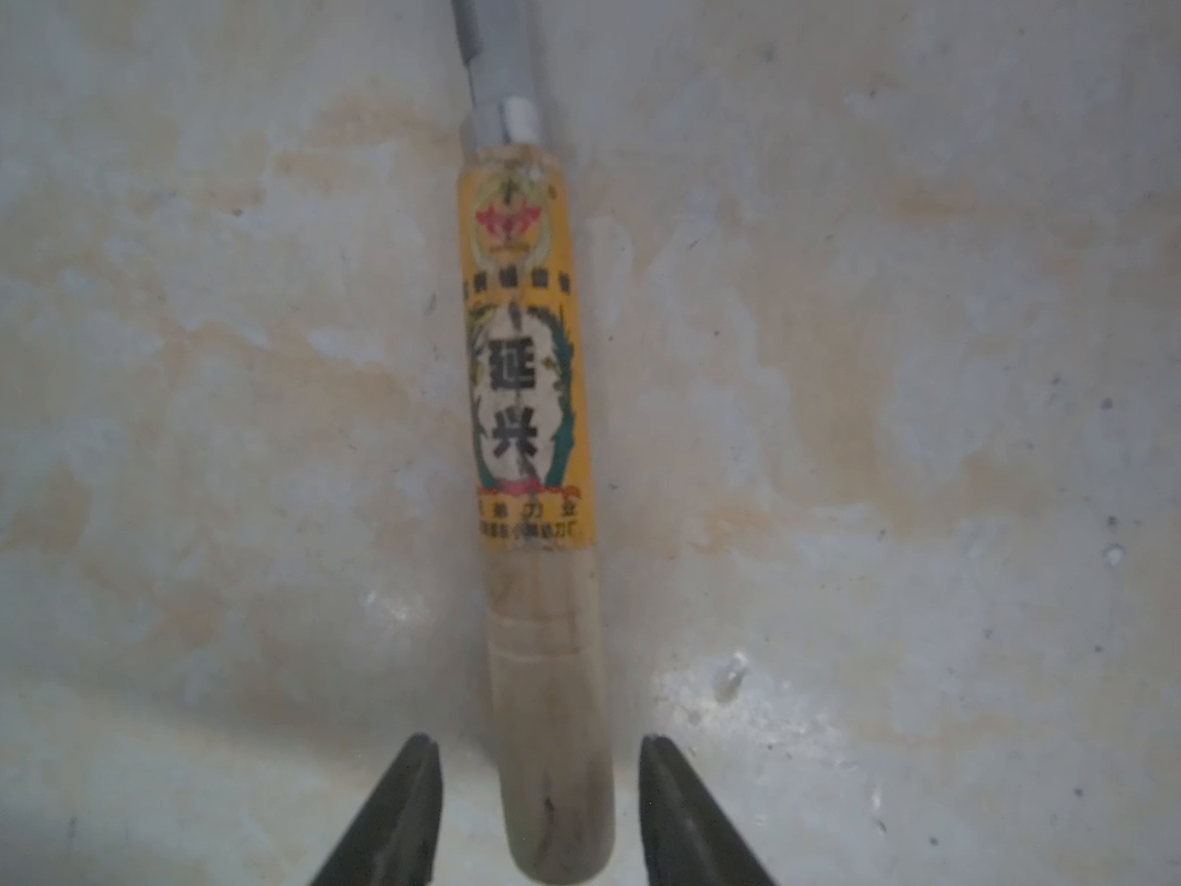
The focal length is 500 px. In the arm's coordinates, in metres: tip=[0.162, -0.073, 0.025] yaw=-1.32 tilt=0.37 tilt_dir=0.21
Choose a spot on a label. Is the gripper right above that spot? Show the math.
Label: at (515, 230)
Where the gripper would land: (525, 752)
Error right in the image ~ -0.001 m
Error up in the image ~ 0.089 m
Image right, in the arm's axes = (cos(yaw), sin(yaw)) = (cos(-1.32), sin(-1.32)) = (0.248, -0.969)
Image up, in the arm's axes = (-sin(yaw), cos(yaw)) = (0.969, 0.248)
Move = error right * image right + error up * image up = -0.001 * (0.248, -0.969) + 0.089 * (0.969, 0.248) = (0.086, 0.023) m
Target = tip + move = (0.162, -0.073) + (0.086, 0.023) = (0.248, -0.050) m
Distance to move = sqrt(0.086**2 + 0.023**2) = 0.089 m
Lined up (within 0.02 m)? 0.089 >= 0.02, so no
